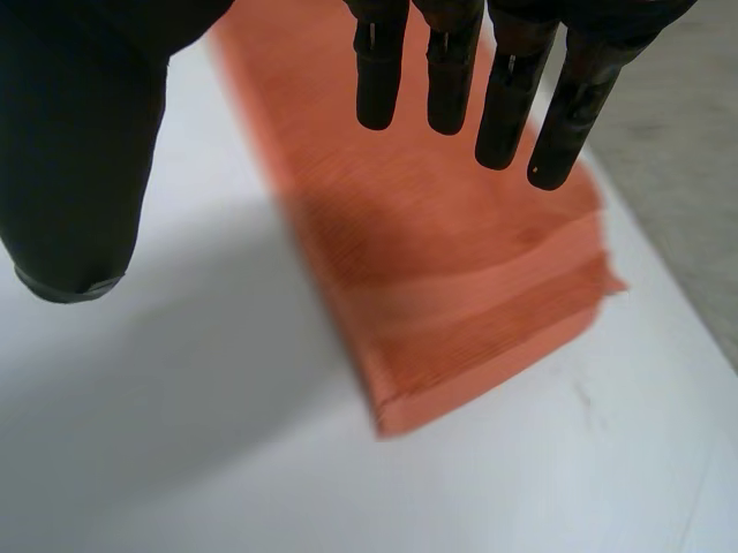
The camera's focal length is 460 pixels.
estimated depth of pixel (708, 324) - 571 millimetres
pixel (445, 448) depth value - 209 millimetres
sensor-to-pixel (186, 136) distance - 206 millimetres
